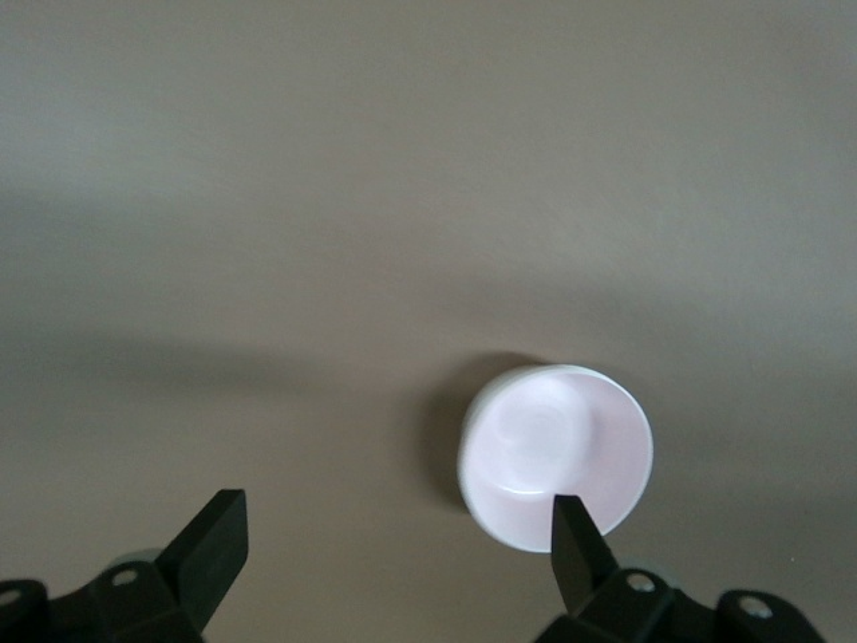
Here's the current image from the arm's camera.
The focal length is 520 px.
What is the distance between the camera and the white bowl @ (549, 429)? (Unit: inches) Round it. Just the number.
13
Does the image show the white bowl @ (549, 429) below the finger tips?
No
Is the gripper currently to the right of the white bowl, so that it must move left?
No
